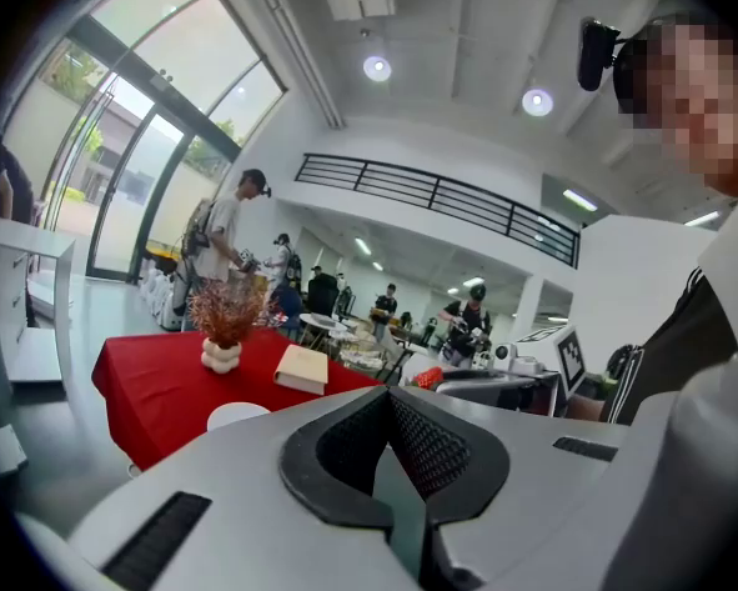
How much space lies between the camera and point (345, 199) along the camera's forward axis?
3.38 m

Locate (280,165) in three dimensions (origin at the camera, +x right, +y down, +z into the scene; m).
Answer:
(-1.907, -2.721, 3.350)

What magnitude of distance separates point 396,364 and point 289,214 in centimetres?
408.4

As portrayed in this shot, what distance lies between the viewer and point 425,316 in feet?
17.16

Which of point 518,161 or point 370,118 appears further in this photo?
point 370,118

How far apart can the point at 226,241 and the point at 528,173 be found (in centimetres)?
494.3

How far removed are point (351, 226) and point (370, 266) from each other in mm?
1589

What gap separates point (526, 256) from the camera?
2581 millimetres

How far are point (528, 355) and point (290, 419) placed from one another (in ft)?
0.80

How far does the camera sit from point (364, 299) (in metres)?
5.55

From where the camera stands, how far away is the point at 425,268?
16.011 feet

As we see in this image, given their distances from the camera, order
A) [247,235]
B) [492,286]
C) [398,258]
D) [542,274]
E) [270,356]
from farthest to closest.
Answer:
[398,258] > [492,286] > [247,235] > [542,274] > [270,356]

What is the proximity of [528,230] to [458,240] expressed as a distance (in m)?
1.48

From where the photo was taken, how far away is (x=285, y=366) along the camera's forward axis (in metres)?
0.55

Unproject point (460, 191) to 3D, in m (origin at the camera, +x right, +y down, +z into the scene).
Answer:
(1.671, -1.939, 3.011)

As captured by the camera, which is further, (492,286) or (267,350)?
(492,286)

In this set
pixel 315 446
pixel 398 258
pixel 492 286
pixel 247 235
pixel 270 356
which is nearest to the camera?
pixel 315 446

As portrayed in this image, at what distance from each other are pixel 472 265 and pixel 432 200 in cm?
160.6

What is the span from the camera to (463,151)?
297.4 centimetres

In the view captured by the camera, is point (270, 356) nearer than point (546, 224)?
Yes

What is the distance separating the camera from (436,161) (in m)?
3.11

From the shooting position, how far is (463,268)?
12.961 feet

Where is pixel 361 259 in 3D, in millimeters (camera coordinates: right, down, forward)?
(-229, -1087, 5592)
